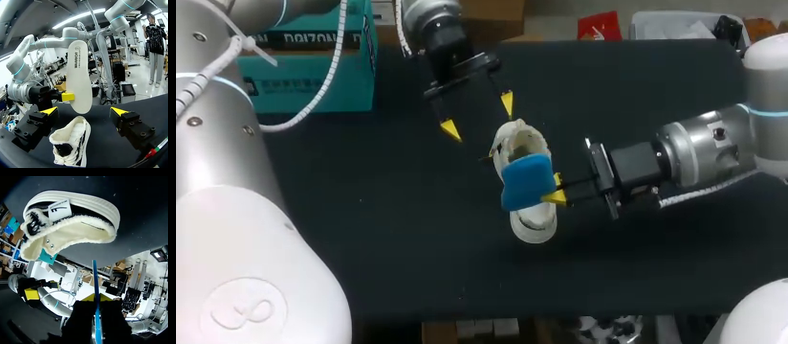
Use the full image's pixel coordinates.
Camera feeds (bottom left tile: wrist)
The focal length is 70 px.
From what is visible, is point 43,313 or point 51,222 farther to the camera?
point 43,313

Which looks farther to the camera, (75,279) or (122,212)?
(75,279)

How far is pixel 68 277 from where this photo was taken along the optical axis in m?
3.116

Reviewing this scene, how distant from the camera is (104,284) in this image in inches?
114.68

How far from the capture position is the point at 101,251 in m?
0.297

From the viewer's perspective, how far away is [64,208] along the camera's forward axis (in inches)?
3.32

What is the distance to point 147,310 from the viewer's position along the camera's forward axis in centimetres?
213.1

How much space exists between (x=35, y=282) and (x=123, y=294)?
264.7 cm

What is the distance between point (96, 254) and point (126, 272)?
232.6cm

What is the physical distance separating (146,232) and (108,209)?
0.090m

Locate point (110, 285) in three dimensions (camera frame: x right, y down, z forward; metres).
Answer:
(1.114, 1.090, 2.825)

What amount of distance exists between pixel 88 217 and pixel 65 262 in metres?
1.436

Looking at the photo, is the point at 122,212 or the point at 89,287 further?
the point at 89,287

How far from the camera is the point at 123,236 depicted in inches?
6.04

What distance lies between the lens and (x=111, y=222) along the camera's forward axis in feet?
0.300

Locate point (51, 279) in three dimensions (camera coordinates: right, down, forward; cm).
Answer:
(-157.2, 87.9, 318.5)

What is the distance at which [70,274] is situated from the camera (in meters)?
3.133
